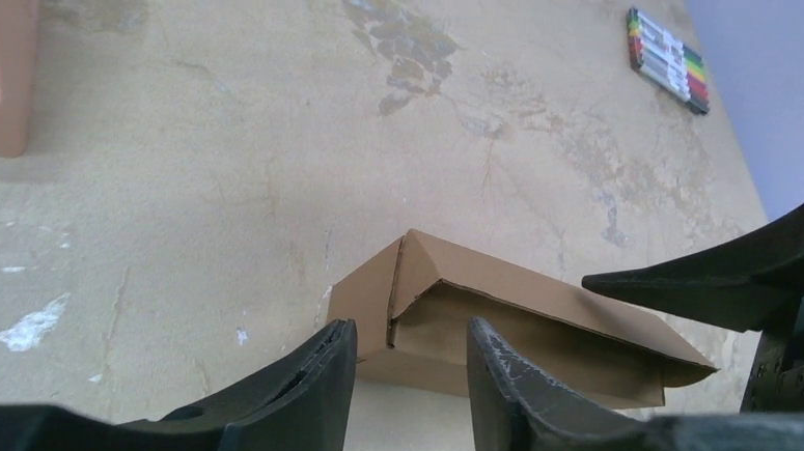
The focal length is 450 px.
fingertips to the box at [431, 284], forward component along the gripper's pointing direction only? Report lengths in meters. ~0.023 meters
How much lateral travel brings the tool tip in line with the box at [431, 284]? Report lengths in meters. Right by 0.007 meters
